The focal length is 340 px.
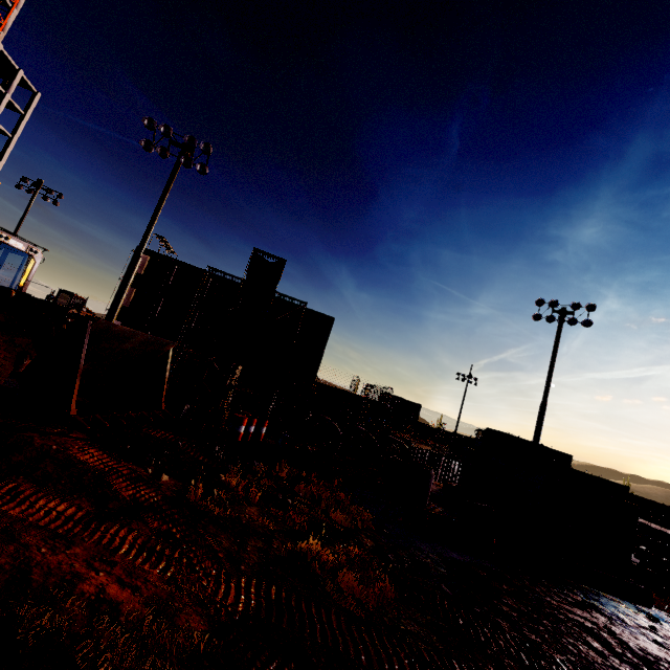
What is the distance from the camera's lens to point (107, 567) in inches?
161

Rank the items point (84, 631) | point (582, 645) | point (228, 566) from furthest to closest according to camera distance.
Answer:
point (582, 645) > point (228, 566) > point (84, 631)

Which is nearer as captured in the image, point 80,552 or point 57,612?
point 57,612

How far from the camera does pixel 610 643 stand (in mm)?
6191

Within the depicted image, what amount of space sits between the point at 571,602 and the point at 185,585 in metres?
8.60

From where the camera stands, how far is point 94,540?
4.57m

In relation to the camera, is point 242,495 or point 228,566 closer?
point 228,566

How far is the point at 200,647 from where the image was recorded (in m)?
3.42

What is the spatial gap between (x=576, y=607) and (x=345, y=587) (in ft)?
19.7

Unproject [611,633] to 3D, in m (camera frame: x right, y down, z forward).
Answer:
(5.39, 5.82, 6.52)

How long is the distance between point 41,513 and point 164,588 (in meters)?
2.23

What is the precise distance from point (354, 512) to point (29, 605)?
6352 millimetres

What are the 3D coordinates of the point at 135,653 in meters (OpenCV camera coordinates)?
(-1.82, 2.90, 3.05)

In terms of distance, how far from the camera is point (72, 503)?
17.1 ft

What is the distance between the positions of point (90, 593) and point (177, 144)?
16153mm

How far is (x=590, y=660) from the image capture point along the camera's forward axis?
18.1ft

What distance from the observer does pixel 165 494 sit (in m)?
6.30

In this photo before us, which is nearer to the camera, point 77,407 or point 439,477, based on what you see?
point 77,407

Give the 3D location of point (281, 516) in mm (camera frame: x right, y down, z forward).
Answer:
(-1167, 3933, 7254)

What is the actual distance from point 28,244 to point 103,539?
33.1 ft

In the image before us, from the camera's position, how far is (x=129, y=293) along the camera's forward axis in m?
39.7

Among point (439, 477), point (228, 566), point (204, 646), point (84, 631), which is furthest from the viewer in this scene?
point (439, 477)

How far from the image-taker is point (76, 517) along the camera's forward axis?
4934mm
